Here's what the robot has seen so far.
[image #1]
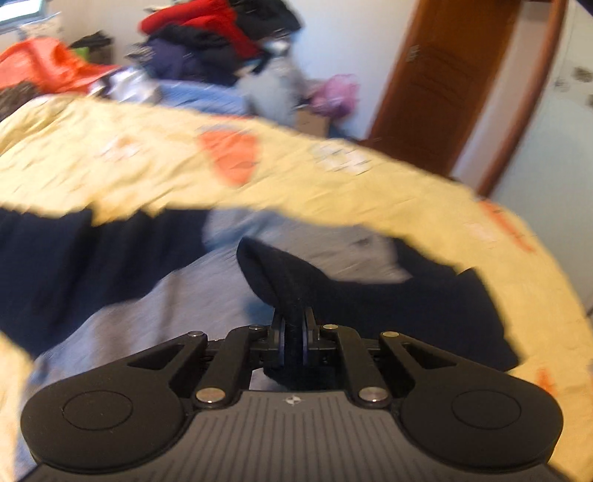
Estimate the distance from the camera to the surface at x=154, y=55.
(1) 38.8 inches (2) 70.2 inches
(1)
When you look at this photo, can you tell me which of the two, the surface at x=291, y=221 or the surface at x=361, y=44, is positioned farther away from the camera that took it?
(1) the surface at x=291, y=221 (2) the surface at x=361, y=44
(2)
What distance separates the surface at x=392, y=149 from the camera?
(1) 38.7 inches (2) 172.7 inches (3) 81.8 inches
(3)
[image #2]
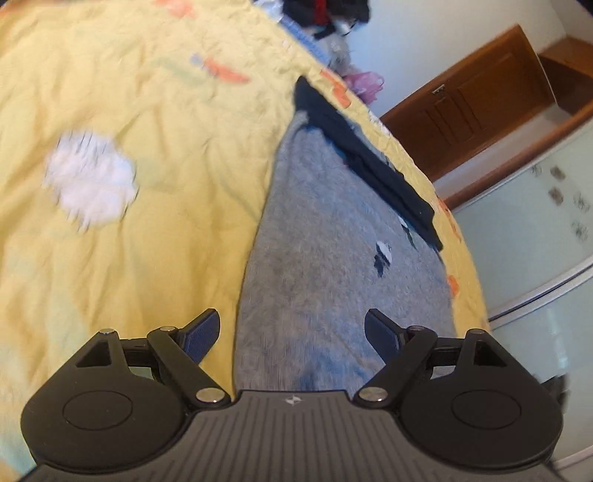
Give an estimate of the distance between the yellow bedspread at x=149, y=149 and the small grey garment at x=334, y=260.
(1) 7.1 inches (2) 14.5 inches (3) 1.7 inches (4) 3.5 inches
(1)
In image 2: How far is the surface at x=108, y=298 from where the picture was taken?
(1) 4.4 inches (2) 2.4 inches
(1)
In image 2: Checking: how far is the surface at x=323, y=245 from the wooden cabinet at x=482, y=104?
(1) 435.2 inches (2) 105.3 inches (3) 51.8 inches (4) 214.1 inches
(2)
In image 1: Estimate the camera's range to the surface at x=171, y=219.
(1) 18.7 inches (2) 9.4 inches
(2)
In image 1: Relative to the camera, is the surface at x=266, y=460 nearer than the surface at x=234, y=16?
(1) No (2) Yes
(2)
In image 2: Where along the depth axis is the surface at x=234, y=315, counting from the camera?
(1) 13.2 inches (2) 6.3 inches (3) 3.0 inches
(2)
